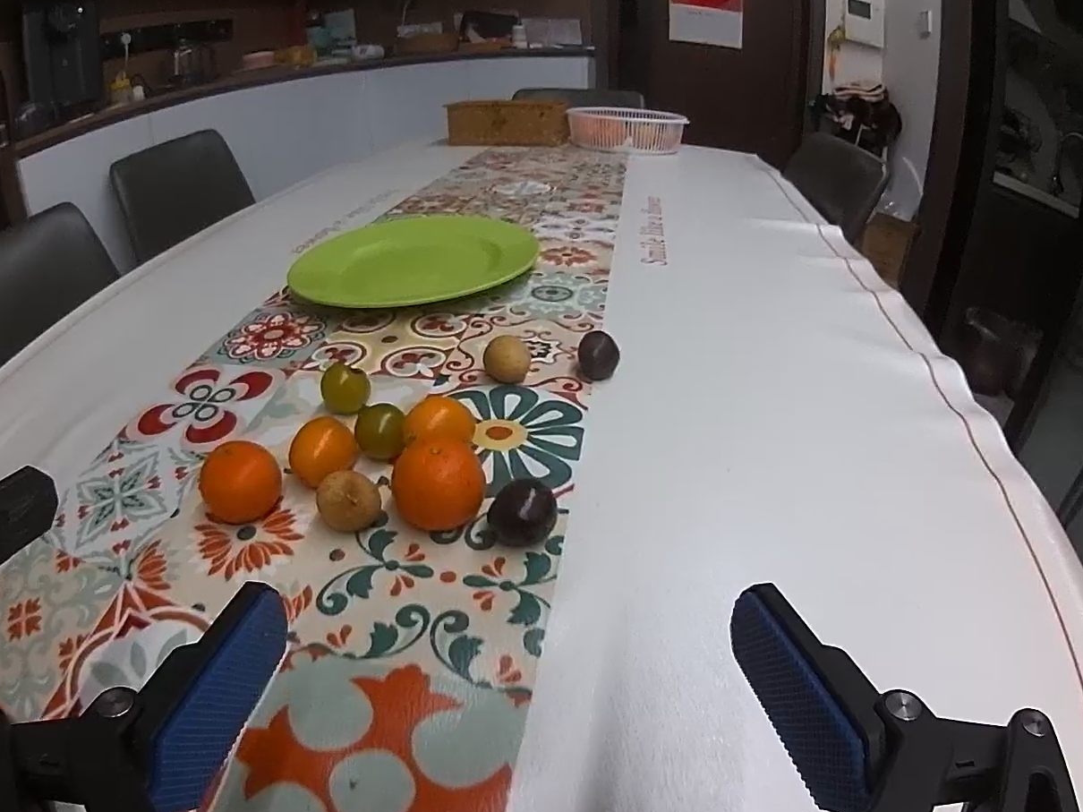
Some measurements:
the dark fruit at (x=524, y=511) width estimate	0.028 metres.
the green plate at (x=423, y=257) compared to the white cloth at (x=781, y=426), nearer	The white cloth.
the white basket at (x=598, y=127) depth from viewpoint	1.006 metres.
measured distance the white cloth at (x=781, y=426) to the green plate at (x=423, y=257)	0.352 metres.
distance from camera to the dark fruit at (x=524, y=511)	0.220 metres.
